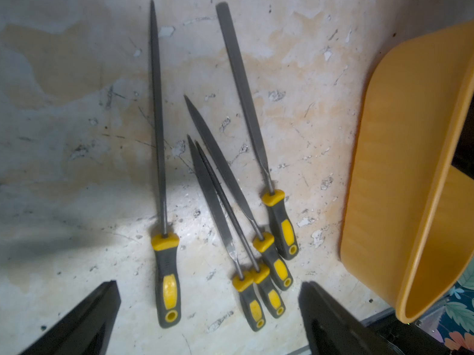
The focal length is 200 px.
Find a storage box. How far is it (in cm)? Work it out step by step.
Pixel: (396, 159)
Edges: (402, 322), (449, 27)
Apparent span = √((449 − 402)² + (322 − 27)²) = 299 px
Actual span ≈ 21.8 cm
Depth = focal length × actual span / apparent span = 200 × 21.8 / 299 = 14.6 cm
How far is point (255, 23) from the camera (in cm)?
12.2
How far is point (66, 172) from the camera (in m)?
0.101
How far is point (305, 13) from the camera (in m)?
0.135
